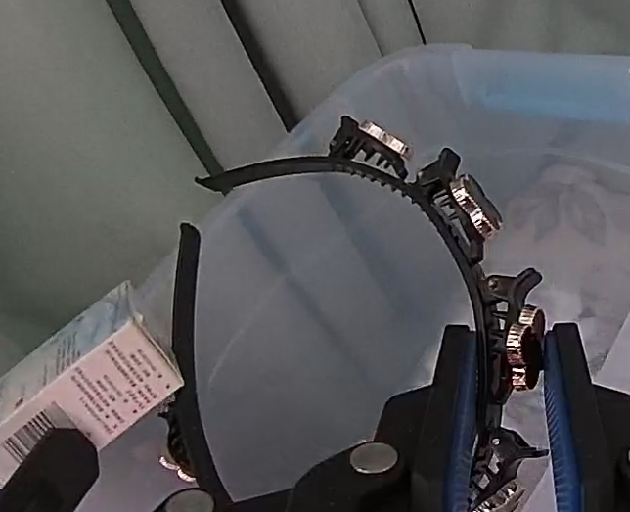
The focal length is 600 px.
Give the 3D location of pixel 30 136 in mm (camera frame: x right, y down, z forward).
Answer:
(-141, -50, 265)

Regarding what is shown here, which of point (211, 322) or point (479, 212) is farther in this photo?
point (211, 322)

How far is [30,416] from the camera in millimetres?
158

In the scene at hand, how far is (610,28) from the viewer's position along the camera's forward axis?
0.970ft

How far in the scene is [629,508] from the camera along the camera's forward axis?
6.6 centimetres

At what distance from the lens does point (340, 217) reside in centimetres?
32.3

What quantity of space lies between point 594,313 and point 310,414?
0.176 metres

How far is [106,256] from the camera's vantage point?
12.31 inches

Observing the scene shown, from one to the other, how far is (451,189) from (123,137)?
0.207 metres

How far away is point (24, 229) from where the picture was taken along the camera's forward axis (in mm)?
285

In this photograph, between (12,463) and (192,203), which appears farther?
(192,203)

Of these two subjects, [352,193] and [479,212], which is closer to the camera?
[479,212]

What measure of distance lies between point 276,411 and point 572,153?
202 millimetres

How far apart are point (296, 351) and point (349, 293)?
46 mm

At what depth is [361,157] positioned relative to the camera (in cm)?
16.2

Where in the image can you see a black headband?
[463, 267]

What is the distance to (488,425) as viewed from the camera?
4.54 inches

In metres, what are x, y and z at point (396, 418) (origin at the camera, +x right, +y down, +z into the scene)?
(0.012, 0.027, 0.096)
